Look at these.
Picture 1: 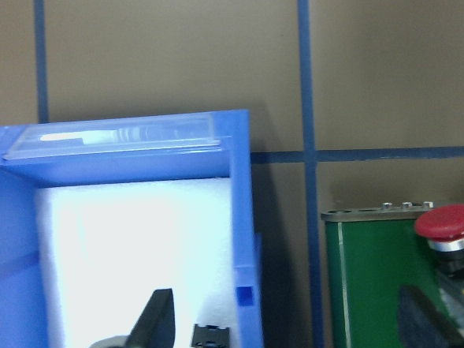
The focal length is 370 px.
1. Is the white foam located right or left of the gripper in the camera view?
Left.
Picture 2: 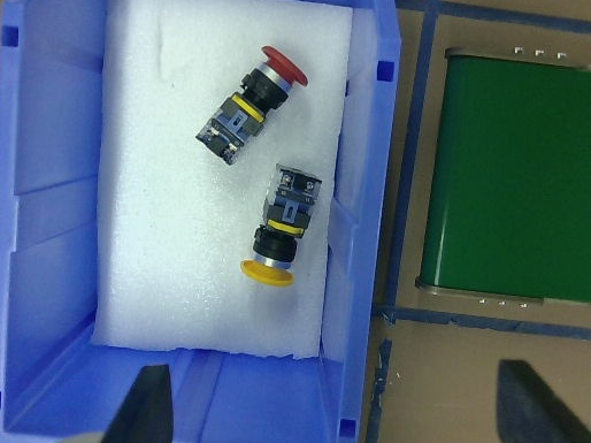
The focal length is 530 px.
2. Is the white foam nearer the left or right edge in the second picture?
Left.
